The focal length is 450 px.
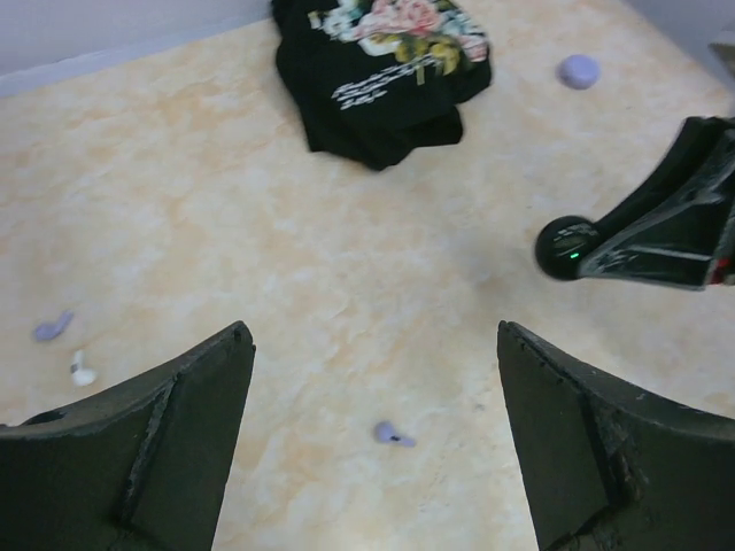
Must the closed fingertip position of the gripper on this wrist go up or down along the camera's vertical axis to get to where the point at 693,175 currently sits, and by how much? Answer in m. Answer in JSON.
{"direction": "up", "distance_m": 0.086}

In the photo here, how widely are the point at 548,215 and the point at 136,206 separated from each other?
0.43m

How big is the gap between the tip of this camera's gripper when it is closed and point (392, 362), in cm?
26.4

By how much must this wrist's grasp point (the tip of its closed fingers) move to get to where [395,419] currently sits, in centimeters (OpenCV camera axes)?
(1.8, 10.4, 23.7)

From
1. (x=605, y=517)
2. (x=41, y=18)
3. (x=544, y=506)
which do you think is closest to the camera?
(x=605, y=517)

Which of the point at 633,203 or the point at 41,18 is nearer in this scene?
the point at 633,203

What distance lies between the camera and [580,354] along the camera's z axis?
1.412ft

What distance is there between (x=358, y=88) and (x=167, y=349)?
314 millimetres

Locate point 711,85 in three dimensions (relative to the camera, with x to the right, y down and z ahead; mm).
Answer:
(476, -269, 625)

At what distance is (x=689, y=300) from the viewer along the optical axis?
0.47m

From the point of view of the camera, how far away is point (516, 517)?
1.194ft

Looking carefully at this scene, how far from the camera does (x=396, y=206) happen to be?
1.567ft

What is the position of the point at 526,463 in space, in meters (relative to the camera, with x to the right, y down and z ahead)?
(0.042, 0.051, 0.121)

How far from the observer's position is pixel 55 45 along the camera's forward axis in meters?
0.49

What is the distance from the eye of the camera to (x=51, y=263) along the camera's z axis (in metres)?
0.41

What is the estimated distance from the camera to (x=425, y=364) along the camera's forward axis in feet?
1.34

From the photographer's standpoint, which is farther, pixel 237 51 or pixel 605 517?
pixel 237 51

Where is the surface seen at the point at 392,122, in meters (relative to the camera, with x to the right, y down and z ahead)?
(0.019, -0.155, 0.451)

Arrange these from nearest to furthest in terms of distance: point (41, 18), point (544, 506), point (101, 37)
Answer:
point (544, 506), point (41, 18), point (101, 37)

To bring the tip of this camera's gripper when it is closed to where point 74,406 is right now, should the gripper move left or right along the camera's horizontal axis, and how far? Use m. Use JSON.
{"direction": "left", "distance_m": 0.056}

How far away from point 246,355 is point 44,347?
33.8cm

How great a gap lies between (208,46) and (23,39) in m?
0.19

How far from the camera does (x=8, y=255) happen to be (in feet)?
1.33

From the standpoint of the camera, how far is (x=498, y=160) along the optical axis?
1.711 ft

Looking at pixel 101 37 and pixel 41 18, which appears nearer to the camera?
pixel 41 18

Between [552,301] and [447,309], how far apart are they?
111 mm

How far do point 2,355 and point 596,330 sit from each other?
0.54 meters
